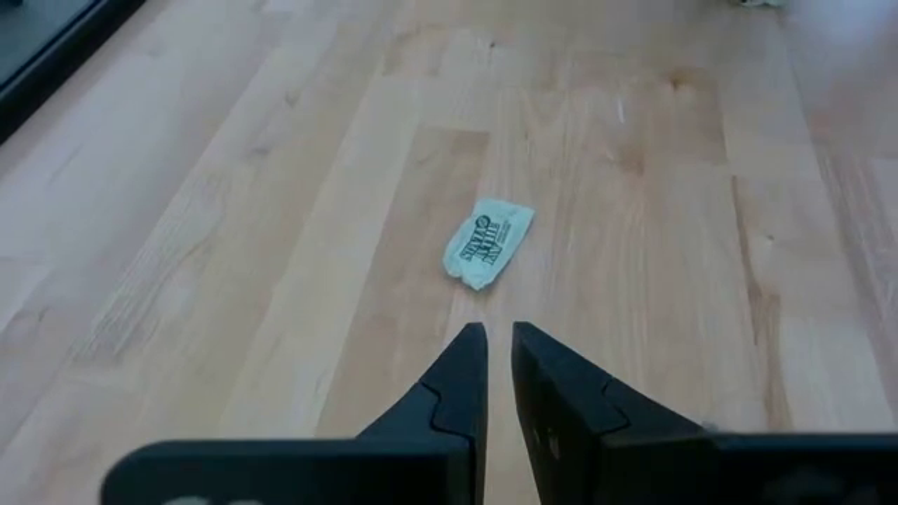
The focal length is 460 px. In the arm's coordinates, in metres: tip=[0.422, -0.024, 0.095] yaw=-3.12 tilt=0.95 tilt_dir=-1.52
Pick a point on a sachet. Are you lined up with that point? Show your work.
Sachet: pixel (487, 241)
Spot straight below the gripper: (488, 435)
Error right in the picture ≈ 0.004 m
Error up in the picture ≈ 0.096 m
Picture right, in the arm's axes = (cos(yaw), sin(yaw)) = (cos(-3.12), sin(-3.12)) = (-1.000, -0.022)
Picture up, in the arm's axes = (-sin(yaw), cos(yaw)) = (0.022, -1.000)
Move = error right × picture right + error up × picture up = 0.004 × (-1.000, -0.022) + 0.096 × (0.022, -1.000) = (-0.002, -0.096) m
New position = tip + move = (0.422, -0.024) + (-0.002, -0.096) = (0.420, -0.120) m
Distance to move = √((-0.002)² + (-0.096)²) = 0.096 m
Lined up (within 0.02 m)? 0.096 ≥ 0.02, so no
